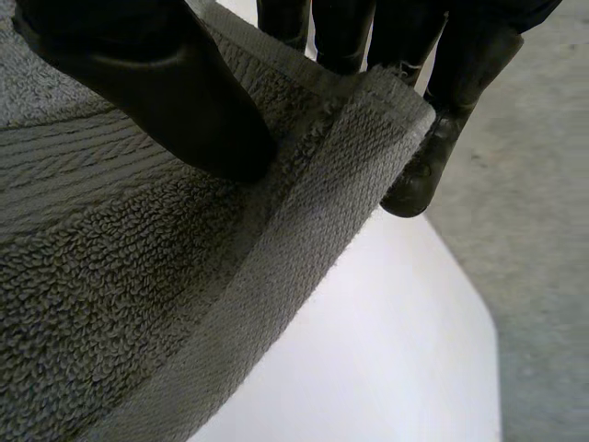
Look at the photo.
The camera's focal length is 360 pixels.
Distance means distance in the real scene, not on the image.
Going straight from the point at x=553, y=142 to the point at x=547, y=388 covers 39.3 centimeters.
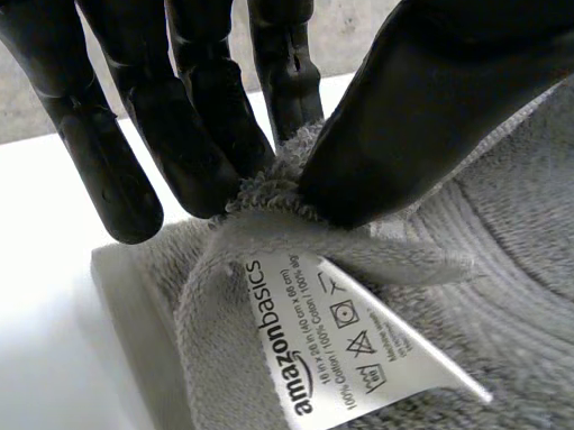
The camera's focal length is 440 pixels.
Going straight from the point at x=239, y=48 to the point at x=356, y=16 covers 21.3 centimeters.
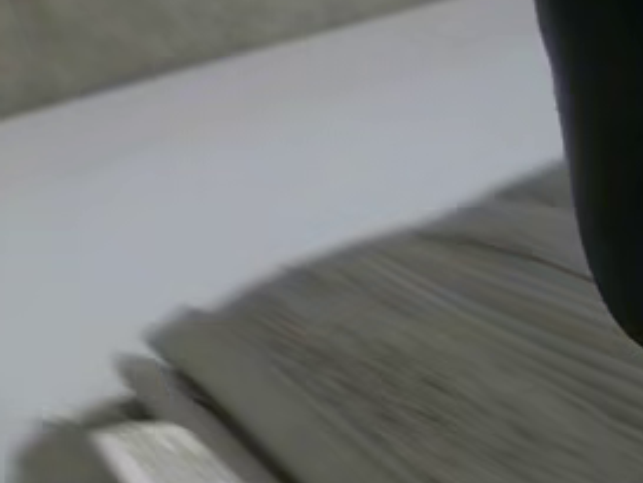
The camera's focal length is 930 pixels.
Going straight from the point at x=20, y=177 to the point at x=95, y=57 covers 17.4 centimeters.
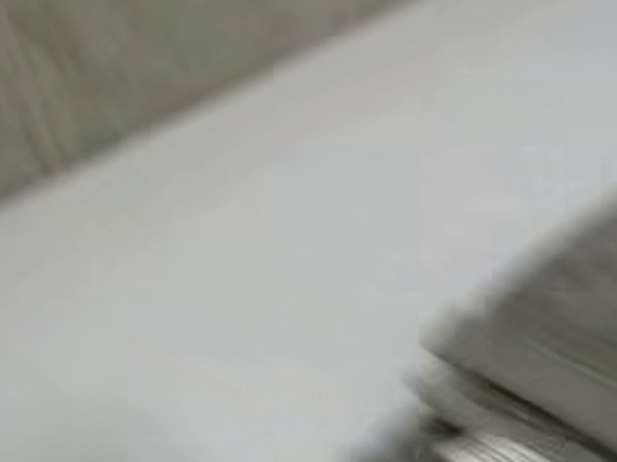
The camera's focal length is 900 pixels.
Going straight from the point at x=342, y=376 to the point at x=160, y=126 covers 36.7 centimeters.
